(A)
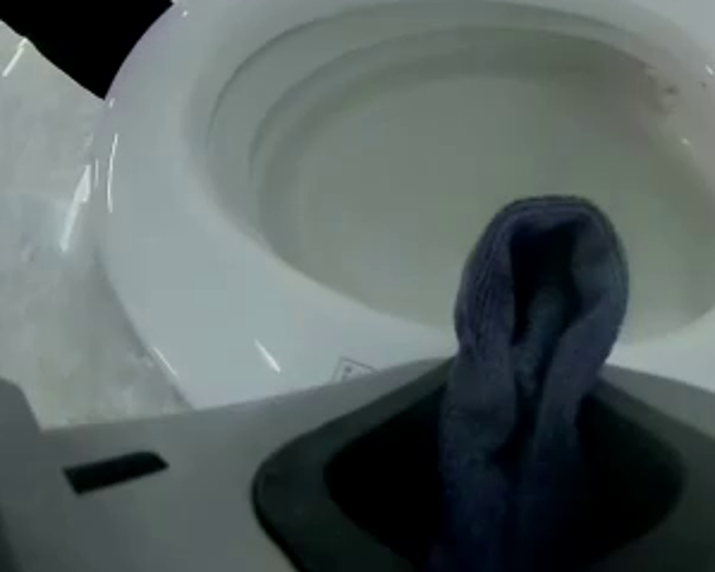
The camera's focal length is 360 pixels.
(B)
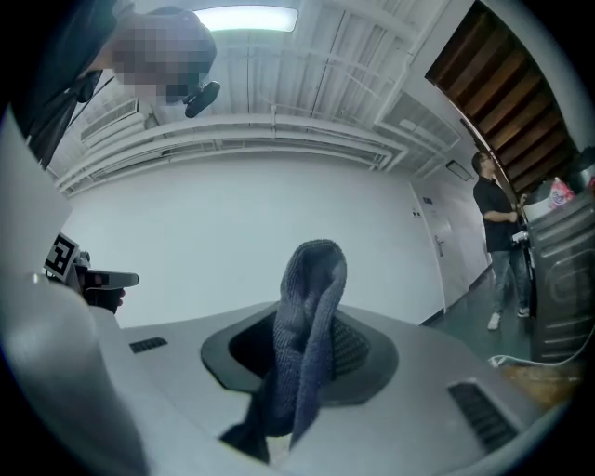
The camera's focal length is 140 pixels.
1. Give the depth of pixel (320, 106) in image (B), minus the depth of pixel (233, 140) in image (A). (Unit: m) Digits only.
1.016
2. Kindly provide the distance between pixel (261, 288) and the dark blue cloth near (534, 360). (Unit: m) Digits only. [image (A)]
0.102
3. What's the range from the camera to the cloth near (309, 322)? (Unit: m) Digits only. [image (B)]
0.083
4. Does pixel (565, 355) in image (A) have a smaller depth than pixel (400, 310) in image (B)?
yes
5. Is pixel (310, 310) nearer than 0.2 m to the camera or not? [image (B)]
yes
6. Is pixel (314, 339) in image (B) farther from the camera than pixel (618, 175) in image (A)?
no
